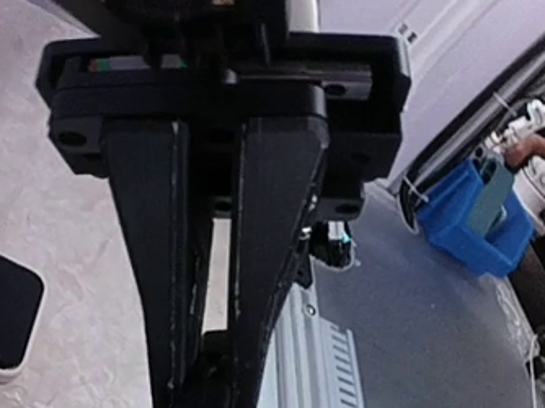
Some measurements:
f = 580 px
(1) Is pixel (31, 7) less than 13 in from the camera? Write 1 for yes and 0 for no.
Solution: 0
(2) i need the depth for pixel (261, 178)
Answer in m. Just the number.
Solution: 0.132
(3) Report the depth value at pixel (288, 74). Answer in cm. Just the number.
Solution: 14.4
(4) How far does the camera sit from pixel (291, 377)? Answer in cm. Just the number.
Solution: 41.4
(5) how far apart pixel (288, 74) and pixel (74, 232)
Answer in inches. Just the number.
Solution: 10.5
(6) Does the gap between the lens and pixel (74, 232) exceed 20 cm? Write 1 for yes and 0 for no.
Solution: 1
